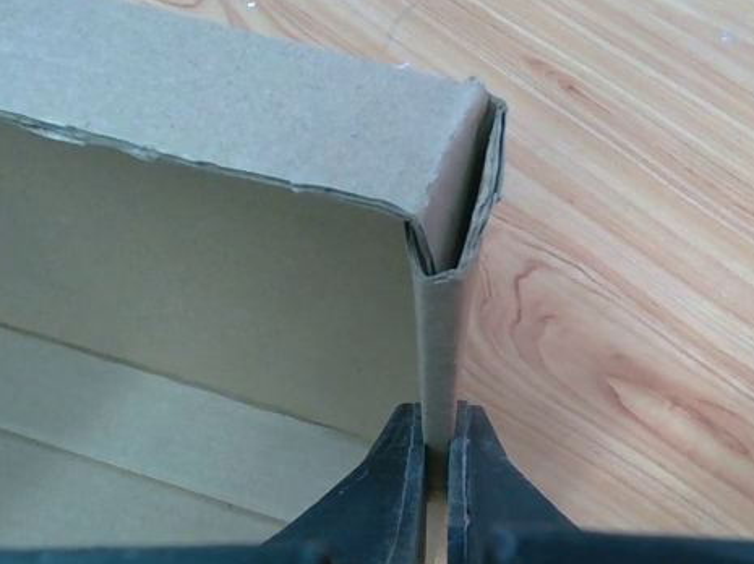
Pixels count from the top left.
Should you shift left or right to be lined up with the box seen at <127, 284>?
Left
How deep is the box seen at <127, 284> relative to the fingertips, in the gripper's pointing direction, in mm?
~36 millimeters
